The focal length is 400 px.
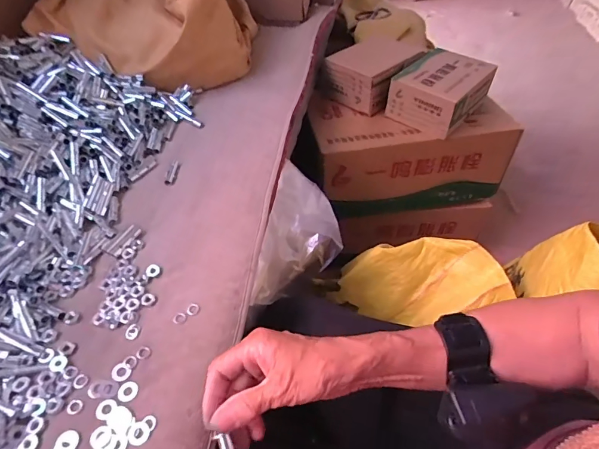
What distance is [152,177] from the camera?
1.743 feet

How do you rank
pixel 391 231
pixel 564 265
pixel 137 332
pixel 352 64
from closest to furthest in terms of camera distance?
pixel 137 332
pixel 564 265
pixel 352 64
pixel 391 231

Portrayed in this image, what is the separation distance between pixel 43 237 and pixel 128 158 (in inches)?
6.04

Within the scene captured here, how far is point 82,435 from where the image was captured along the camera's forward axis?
330 millimetres

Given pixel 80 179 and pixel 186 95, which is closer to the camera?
pixel 80 179

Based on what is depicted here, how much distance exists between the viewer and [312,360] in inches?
12.29

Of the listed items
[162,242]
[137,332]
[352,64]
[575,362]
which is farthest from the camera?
[352,64]

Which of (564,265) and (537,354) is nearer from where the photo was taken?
(537,354)

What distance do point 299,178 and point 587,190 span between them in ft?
3.153

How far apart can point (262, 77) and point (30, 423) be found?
0.577 m

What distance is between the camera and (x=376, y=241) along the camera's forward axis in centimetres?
90.9

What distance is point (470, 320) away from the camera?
33.7 centimetres

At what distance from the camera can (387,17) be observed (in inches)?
39.01

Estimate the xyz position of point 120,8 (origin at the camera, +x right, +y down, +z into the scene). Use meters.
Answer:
(-0.271, -0.327, 0.612)

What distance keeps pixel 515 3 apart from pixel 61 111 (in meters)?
1.986

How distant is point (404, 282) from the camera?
1.994ft

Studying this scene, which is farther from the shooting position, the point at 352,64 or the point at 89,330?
the point at 352,64

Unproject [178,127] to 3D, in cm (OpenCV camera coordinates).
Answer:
(-18.3, -14.6, 60.8)

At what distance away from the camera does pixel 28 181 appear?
19.33 inches

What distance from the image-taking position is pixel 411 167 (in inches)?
29.68

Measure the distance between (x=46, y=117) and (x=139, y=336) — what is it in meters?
0.330

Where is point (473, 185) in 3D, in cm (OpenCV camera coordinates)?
(35.1, -7.7, 81.2)

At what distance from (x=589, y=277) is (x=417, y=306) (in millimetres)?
226
